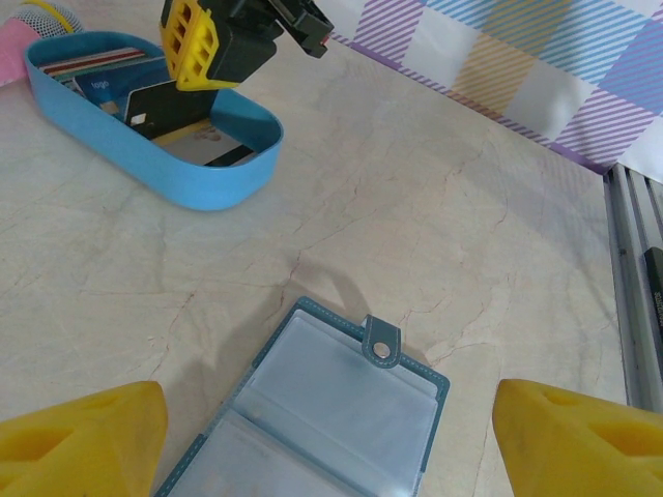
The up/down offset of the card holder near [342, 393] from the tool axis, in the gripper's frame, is 89 mm down.
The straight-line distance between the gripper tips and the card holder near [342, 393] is 127 mm.
